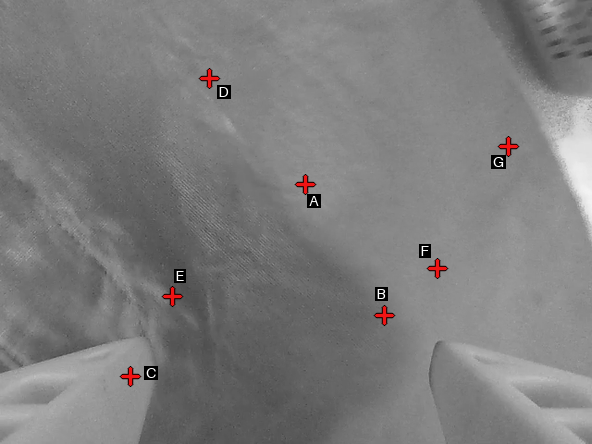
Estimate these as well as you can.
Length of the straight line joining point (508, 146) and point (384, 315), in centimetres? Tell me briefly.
The segment joining point (508, 146) and point (384, 315) has a length of 11.8 centimeters.
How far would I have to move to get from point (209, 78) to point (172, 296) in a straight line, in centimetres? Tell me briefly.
From point (209, 78) to point (172, 296) it is 8.7 centimeters.
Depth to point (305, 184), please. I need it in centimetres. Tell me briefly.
Relative to the camera, point (305, 184) sits at a depth of 15.8 centimeters.
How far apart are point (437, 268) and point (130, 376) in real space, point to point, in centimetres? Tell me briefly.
Measured point to point, point (437, 268) and point (130, 376) are 15.1 centimeters apart.
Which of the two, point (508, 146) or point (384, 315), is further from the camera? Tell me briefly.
Depth comparison of point (508, 146) and point (384, 315): the farther is point (508, 146).
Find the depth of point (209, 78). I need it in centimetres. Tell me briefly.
Along the camera's viewing axis, point (209, 78) is 14.4 centimeters out.
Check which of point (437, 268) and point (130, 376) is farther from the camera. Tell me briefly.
Checking point (437, 268) against point (130, 376), the farther from the camera turns out to be point (437, 268).
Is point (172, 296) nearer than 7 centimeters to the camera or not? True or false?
False
